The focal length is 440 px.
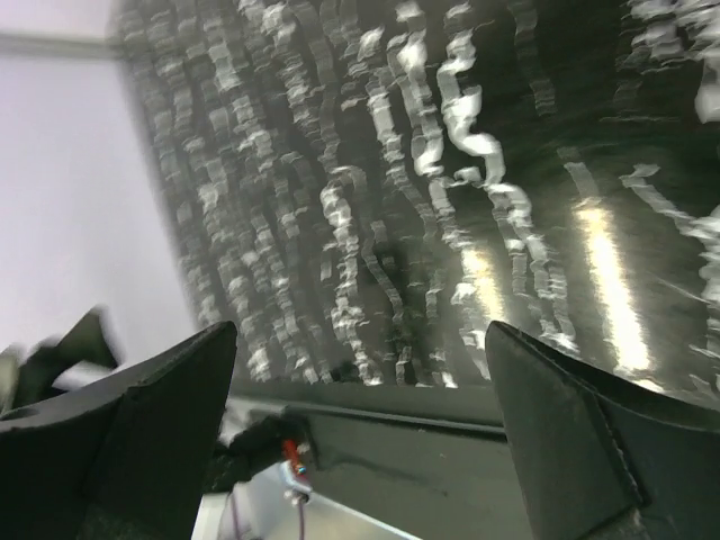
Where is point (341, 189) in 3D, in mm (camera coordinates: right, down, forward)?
(-22, -80, 415)

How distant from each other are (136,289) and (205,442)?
819 millimetres

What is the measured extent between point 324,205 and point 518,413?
1.144 feet

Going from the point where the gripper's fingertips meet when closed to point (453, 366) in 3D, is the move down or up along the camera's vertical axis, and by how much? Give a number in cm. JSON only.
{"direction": "down", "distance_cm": 5.5}

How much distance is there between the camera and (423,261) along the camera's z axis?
0.356 metres

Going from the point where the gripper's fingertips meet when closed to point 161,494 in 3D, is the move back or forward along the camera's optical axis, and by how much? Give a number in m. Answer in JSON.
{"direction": "back", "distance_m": 0.053}

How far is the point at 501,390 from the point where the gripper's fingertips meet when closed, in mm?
49

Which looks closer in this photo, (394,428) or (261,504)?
(394,428)

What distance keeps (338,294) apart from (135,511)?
378mm

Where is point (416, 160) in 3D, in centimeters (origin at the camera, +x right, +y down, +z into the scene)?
(4.0, -8.7, 33.6)

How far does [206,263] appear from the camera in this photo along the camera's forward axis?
2.443 ft

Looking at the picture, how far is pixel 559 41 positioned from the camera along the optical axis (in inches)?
9.38

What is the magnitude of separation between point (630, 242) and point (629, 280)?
0.070ft

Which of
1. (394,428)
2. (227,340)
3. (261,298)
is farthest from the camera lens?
(261,298)

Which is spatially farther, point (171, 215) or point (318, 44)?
point (171, 215)

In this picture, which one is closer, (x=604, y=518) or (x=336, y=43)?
(x=604, y=518)

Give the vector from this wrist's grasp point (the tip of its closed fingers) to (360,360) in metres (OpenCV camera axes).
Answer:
(-0.002, 0.070, 0.309)

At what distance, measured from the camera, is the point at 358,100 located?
1.212ft

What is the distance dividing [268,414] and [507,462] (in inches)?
17.39

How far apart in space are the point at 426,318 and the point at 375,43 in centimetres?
22.3

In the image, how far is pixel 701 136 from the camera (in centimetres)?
20.1

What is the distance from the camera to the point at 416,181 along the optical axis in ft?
1.121

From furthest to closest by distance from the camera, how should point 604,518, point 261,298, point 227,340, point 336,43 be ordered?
point 261,298
point 336,43
point 227,340
point 604,518

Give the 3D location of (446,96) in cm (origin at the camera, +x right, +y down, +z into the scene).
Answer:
(5.6, -12.3, 30.2)

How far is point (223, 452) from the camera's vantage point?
57.2 centimetres

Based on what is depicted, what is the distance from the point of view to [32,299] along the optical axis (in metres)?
0.747

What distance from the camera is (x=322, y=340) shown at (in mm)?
507
